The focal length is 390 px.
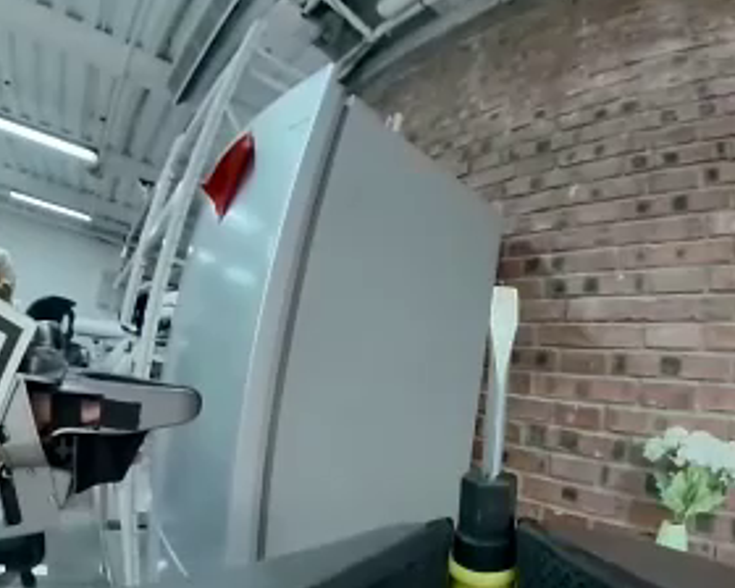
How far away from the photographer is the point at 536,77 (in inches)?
42.41

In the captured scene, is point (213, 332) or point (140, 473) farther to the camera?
point (140, 473)

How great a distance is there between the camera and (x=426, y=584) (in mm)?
87

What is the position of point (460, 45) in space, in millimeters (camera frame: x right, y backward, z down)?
(320, -1448, -1002)

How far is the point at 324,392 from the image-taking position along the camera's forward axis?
611 mm

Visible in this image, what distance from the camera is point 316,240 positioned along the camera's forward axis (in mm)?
614

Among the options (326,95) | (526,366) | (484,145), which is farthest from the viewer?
(484,145)

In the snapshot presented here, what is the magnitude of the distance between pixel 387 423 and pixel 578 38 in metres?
1.211

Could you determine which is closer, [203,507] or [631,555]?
[631,555]

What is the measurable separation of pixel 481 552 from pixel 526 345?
850 millimetres

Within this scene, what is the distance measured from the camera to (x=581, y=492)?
26.21 inches

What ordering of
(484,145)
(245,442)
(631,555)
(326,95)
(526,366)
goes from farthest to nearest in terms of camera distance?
(484,145) > (526,366) > (326,95) > (245,442) > (631,555)

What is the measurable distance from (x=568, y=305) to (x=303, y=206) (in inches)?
23.55

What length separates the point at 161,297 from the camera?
0.981 metres

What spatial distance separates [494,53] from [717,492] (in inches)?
57.71

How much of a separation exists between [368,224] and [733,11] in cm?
106.5

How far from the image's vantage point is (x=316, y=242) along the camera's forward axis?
61.4 cm

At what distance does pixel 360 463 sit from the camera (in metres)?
0.643

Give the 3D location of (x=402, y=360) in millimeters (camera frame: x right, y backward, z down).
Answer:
(62, -720, 122)

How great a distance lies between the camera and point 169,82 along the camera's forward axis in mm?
2514

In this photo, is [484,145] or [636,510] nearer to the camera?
[636,510]

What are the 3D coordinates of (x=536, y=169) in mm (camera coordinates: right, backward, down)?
(438, -983, -347)

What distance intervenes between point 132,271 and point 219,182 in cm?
123.5
